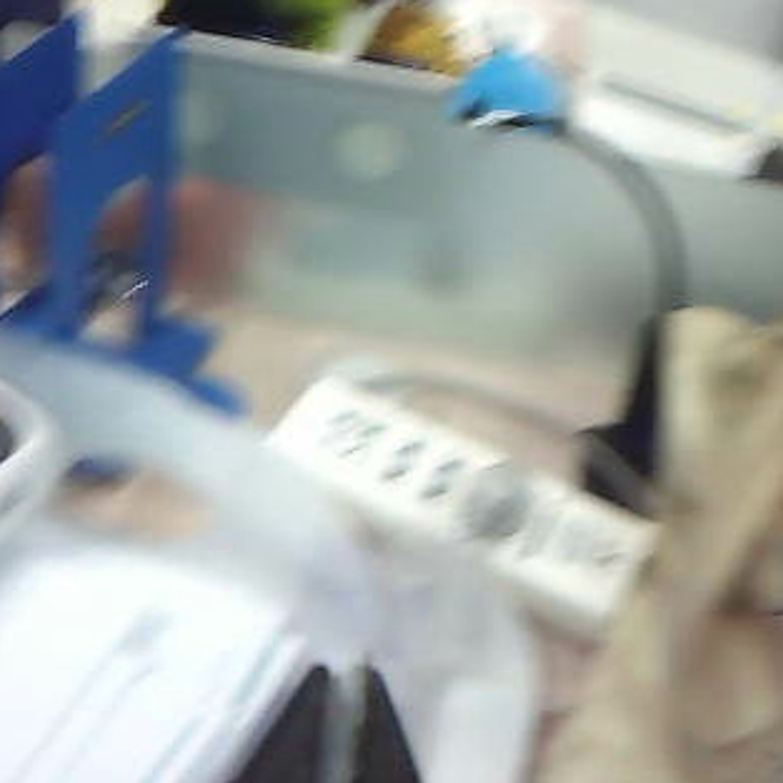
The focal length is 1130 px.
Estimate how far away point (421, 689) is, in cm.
49.3
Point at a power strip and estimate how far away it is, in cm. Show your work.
Position in the image: (424, 481)
Opposite edges: (283, 422), (629, 586)
Apparent size = √((629 - 283)² + (586 - 422)²) = 383 px
Actual size ≈ 19.2 cm
Depth = focal length · actual size / apparent size = 1130 · 19.2 / 383 = 56.6 cm
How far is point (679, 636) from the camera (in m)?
0.51
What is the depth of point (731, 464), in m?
0.51
